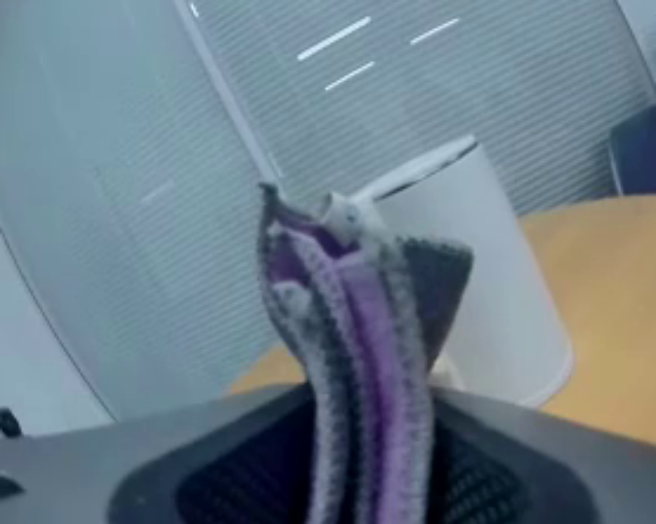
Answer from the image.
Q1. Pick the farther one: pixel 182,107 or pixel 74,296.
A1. Pixel 74,296.

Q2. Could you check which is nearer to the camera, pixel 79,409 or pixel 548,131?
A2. Pixel 548,131.

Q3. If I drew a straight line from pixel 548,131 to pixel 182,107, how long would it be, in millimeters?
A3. 997 mm.

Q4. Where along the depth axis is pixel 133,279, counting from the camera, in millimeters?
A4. 1084 mm.

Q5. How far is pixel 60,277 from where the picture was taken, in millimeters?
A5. 1137 mm.

